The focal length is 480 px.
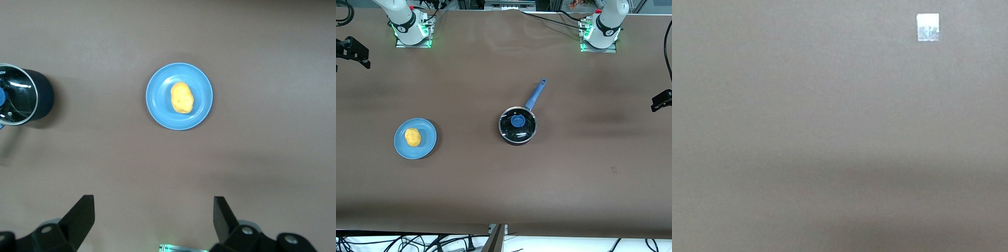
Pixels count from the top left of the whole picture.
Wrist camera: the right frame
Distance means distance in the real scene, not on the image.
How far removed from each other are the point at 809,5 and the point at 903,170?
0.701 ft

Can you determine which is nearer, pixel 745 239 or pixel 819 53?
pixel 819 53

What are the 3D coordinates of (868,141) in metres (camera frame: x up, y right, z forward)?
(-0.018, 0.034, 0.553)

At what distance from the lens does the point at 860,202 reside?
22.17 inches

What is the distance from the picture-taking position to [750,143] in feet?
1.896

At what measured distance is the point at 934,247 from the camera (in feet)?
1.817

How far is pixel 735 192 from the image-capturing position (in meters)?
0.588

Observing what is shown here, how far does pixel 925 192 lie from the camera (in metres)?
0.548

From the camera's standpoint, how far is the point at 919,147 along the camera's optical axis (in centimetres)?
54.3

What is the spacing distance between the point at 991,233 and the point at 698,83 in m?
0.378

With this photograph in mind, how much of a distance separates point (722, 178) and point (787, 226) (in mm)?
93

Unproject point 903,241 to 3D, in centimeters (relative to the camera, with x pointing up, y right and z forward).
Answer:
(-13.6, 7.5, 56.0)

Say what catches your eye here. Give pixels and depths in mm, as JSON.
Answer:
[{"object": "small white tag", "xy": [928, 29], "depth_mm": 526}]

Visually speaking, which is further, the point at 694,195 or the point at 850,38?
the point at 694,195

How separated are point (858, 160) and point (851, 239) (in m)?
0.095

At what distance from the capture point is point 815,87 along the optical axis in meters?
0.556

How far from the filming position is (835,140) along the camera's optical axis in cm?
56.0
